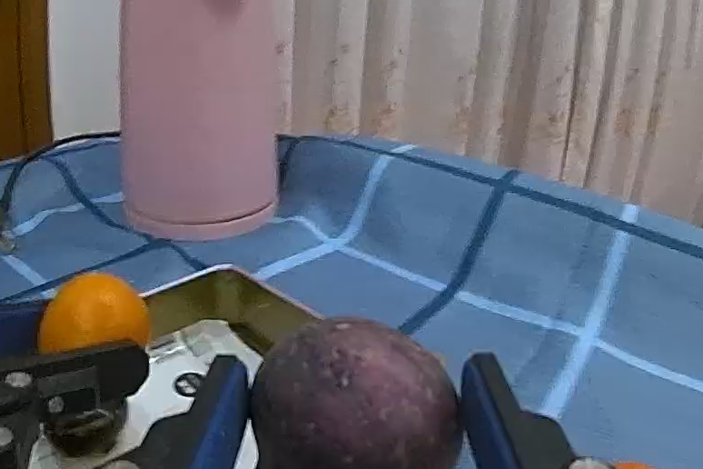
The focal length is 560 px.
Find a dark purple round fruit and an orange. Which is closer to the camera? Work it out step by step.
Dark purple round fruit: pixel (354, 407), depth ≈ 10.2 cm
Orange: pixel (96, 309), depth ≈ 15.9 cm
Depths: 10.2 < 15.9
Closer: dark purple round fruit
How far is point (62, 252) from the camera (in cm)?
38.6
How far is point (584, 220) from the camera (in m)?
0.393
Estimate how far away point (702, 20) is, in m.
1.643
